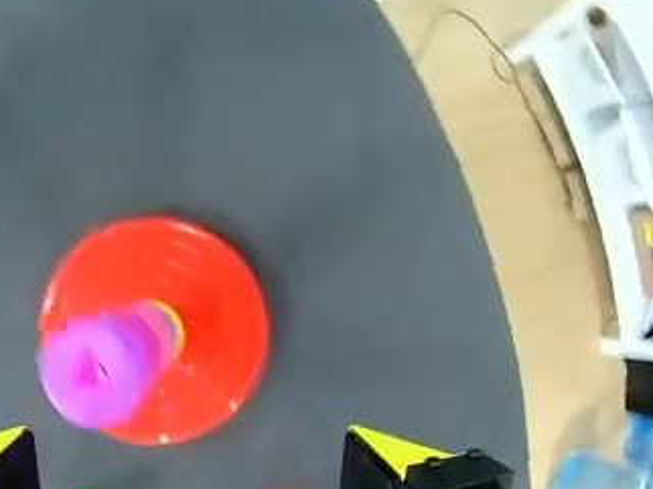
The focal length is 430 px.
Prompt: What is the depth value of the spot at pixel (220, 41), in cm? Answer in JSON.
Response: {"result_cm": 34.3}

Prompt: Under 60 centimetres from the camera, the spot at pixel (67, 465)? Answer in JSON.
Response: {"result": true}

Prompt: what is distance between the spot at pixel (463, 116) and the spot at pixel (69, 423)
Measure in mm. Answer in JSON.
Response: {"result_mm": 1345}

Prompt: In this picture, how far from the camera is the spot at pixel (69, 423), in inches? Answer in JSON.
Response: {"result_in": 10.6}

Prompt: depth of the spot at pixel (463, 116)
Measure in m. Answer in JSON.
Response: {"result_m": 1.307}

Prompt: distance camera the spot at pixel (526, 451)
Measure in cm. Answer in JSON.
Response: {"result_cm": 37.7}

